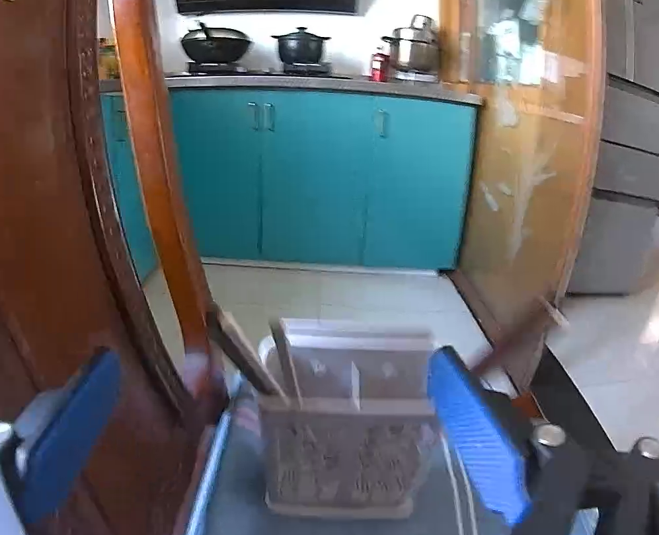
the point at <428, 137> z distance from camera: 148.0 centimeters
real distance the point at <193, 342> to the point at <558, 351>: 135.0 centimeters
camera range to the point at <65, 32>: 15.7 centimeters
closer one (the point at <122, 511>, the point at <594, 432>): the point at <122, 511>
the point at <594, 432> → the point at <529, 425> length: 118.6 centimeters
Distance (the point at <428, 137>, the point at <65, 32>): 147.2 centimeters
